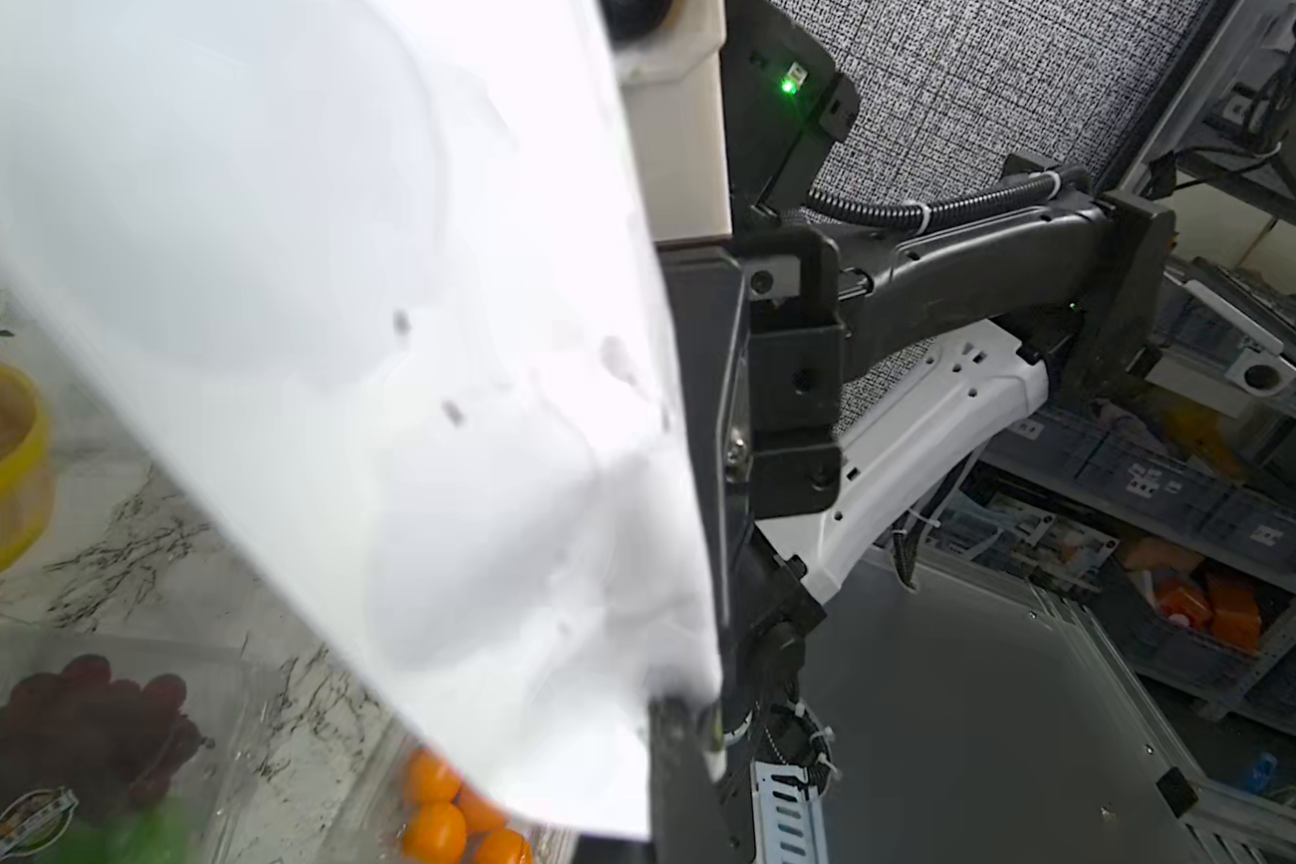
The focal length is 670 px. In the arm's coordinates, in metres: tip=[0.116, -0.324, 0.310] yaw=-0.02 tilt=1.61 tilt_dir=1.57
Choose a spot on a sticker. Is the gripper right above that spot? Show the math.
Sticker: pixel (34, 819)
Going straight down, the gripper lands at: (638, 733)
Error right in the image ≈ -0.152 m
Error up in the image ≈ 0.091 m, ignoring height (the point only appears below the landing spot because of the viewpoint)
Image right, in the arm's axes = (cos(yaw), sin(yaw)) = (cos(-0.02), sin(-0.02)) = (1.000, -0.020)
Image up, in the arm's axes = (-sin(yaw), cos(yaw)) = (0.020, 1.000)
Move = error right * image right + error up * image up = -0.152 * (1.000, -0.020) + 0.091 * (0.020, 1.000) = (-0.150, 0.094) m
Goal = tip + move = (0.116, -0.324) + (-0.150, 0.094) = (-0.034, -0.230) m
Distance to move = sqrt((-0.150)^2 + 0.094^2) = 0.177 m
Lined up (within 0.02 m)? 0.177 >= 0.02, so no
